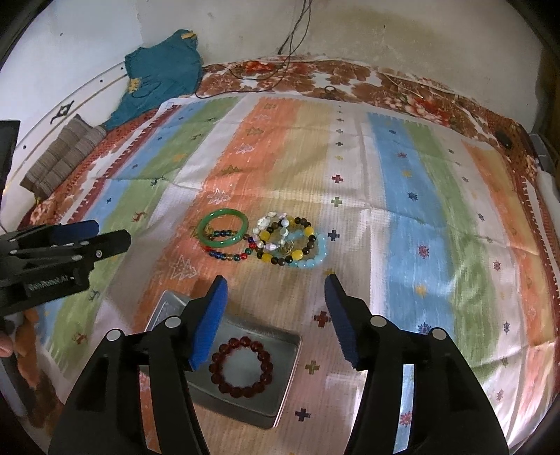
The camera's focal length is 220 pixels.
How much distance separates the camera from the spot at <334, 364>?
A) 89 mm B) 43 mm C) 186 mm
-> C)
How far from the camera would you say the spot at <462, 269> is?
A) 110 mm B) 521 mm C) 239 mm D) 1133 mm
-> C)
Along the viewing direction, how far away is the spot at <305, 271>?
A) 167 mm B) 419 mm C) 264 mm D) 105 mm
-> C)
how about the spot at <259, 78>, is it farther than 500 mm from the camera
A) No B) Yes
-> B)
